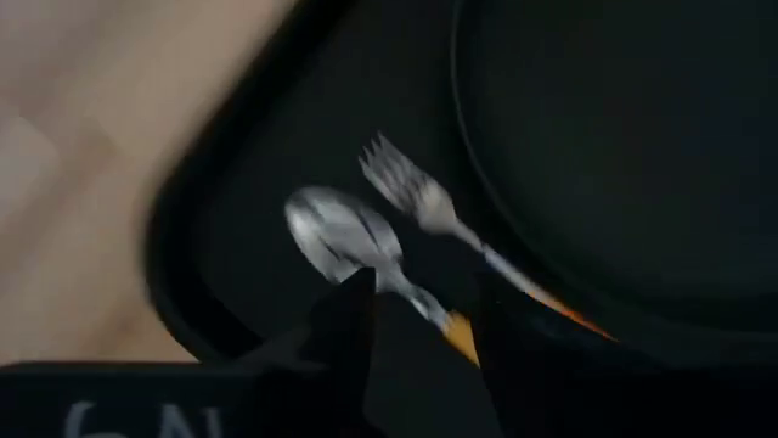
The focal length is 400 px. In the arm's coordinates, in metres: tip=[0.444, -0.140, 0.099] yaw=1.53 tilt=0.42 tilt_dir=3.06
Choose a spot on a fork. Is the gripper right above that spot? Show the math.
Fork: at (404, 183)
Going straight down, the gripper lands at: (408, 271)
Gap right in the picture ≈ -0.002 m
Gap up in the picture ≈ 0.047 m
Picture right, in the arm's axes = (cos(yaw), sin(yaw)) = (cos(1.53), sin(1.53)) = (0.041, 0.999)
Picture up, in the arm's axes = (-sin(yaw), cos(yaw)) = (-0.999, 0.041)
Move = gap right × picture right + gap up × picture up = -0.002 × (0.041, 0.999) + 0.047 × (-0.999, 0.041) = (-0.047, 0.000) m
New position = tip + move = (0.444, -0.140) + (-0.047, 0.000) = (0.397, -0.140) m
Length of the move = √((-0.047)² + 0.000²) = 0.047 m
Lined up (within 0.02 m)? 0.047 ≥ 0.02, so no
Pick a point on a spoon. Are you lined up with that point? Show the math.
Spoon: at (344, 236)
Going straight down, the gripper lands at: (408, 271)
Gap right in the picture ≈ -0.034 m
Gap up in the picture ≈ 0.019 m
Picture right, in the arm's axes = (cos(yaw), sin(yaw)) = (cos(1.53), sin(1.53)) = (0.041, 0.999)
Picture up, in the arm's axes = (-sin(yaw), cos(yaw)) = (-0.999, 0.041)
Move = gap right × picture right + gap up × picture up = -0.034 × (0.041, 0.999) + 0.019 × (-0.999, 0.041) = (-0.020, -0.033) m
New position = tip + move = (0.444, -0.140) + (-0.020, -0.033) = (0.424, -0.173) m
Length of the move = √((-0.020)² + (-0.033)²) = 0.039 m
Lined up (within 0.02 m)? 0.039 ≥ 0.02, so no
